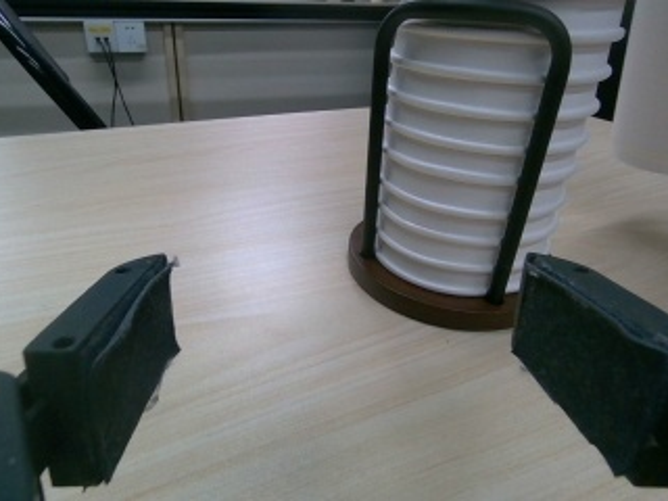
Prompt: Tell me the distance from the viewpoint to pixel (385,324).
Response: Its depth is about 207mm.

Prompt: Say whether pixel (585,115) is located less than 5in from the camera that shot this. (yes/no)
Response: No

